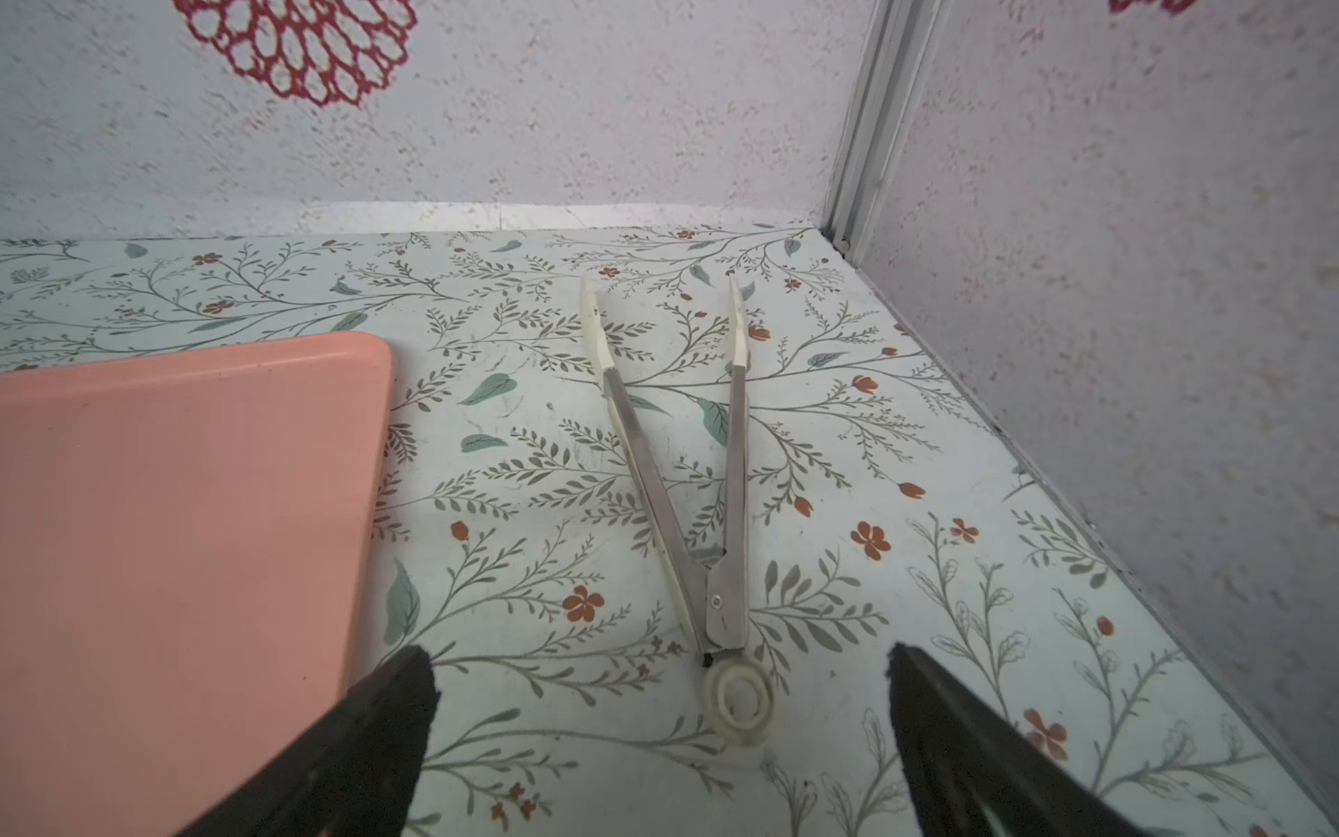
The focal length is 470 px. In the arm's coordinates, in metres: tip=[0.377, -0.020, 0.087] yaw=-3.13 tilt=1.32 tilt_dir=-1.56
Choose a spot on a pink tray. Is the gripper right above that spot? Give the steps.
Pink tray: at (188, 472)
Spot straight below the gripper: (654, 781)
Error right in the image ≈ -0.210 m
Error up in the image ≈ 0.101 m
Image right, in the arm's axes = (cos(yaw), sin(yaw)) = (cos(-3.13), sin(-3.13)) = (-1.000, -0.012)
Image up, in the arm's axes = (-sin(yaw), cos(yaw)) = (0.012, -1.000)
Move = error right * image right + error up * image up = -0.210 * (-1.000, -0.012) + 0.101 * (0.012, -1.000) = (0.211, -0.098) m
Target = tip + move = (0.377, -0.020) + (0.211, -0.098) = (0.588, -0.118) m
Length of the move = sqrt(0.211^2 + (-0.098)^2) = 0.233 m
Lined up (within 0.02 m)? 0.233 >= 0.02, so no
